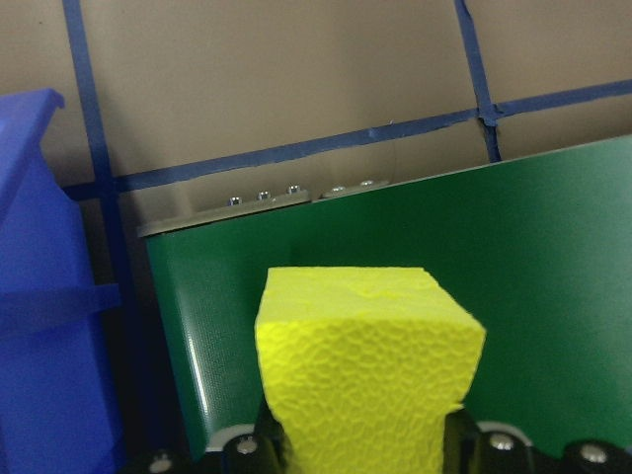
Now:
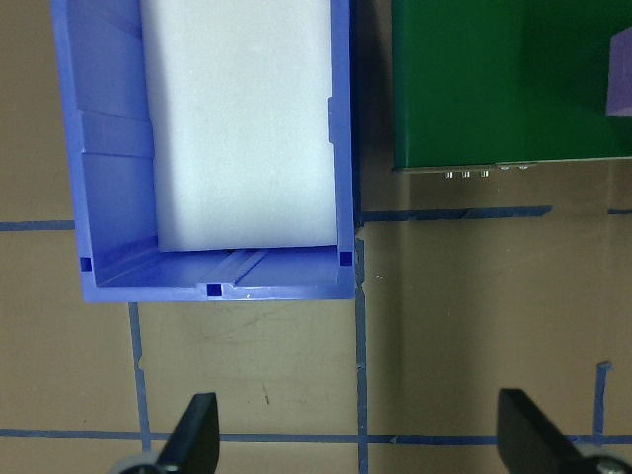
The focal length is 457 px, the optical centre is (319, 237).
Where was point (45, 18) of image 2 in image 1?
out of view
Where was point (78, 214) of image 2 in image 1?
out of view
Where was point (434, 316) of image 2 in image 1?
out of view
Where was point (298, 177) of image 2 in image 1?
out of view
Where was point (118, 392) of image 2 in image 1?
out of view
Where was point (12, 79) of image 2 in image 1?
out of view
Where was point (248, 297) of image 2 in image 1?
out of view
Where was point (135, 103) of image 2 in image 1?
out of view
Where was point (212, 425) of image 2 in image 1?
on the gripper
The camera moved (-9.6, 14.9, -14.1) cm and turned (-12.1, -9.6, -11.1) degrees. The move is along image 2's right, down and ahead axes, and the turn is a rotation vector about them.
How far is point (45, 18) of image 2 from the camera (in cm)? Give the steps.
Same point in image 1: out of view, so can't triangulate
Depth: about 44.8 cm
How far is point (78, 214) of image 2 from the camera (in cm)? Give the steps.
Same point in image 1: out of view, so can't triangulate
Depth: about 33.2 cm
